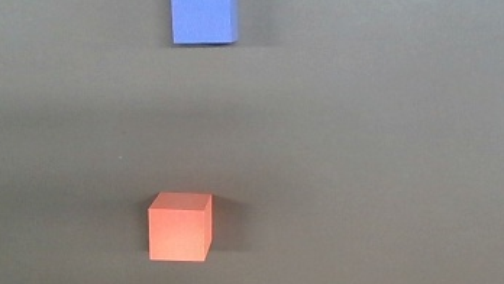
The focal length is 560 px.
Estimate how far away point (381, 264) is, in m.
0.68
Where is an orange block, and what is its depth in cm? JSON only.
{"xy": [180, 216], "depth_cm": 61.2}
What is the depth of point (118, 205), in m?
0.67
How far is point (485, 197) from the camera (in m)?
0.66
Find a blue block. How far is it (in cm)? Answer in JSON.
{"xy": [202, 6], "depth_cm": 56.5}
